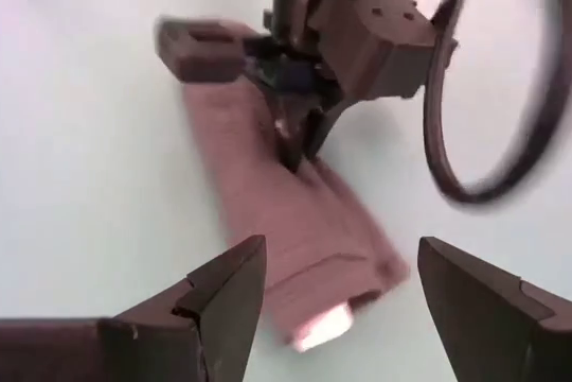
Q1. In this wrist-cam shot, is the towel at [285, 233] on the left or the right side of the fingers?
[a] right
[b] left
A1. [b] left

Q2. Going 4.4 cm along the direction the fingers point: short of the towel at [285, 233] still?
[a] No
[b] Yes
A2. [b] Yes

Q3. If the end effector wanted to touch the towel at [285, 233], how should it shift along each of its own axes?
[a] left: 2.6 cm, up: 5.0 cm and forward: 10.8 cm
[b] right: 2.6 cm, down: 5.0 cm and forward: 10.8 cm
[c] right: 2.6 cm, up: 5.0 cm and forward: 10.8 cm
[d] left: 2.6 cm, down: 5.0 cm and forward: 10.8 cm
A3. [d] left: 2.6 cm, down: 5.0 cm and forward: 10.8 cm

